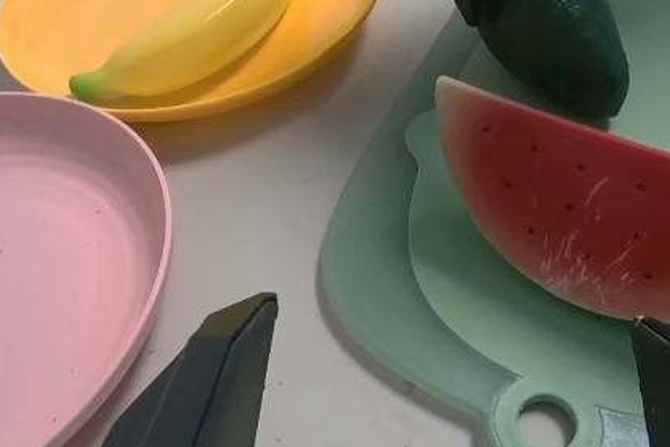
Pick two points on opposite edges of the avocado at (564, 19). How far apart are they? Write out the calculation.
True size ≈ 5.4 cm
Edge pixels: (486, 45), (608, 6)
Size in the image = √((608 - 486)² + (45 - 6)²) = 128 px
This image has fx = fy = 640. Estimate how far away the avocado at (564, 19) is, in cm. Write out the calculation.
Distance = focal length · true size / size in the image = 640 · 5.4 / 128 = 27.0 cm
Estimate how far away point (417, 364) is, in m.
0.226
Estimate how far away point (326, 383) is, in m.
0.226
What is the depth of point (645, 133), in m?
0.277
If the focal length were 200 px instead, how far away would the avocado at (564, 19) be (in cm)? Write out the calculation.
Distance = focal length · true size / size in the image = 200 · 5.4 / 128 = 8.4 cm
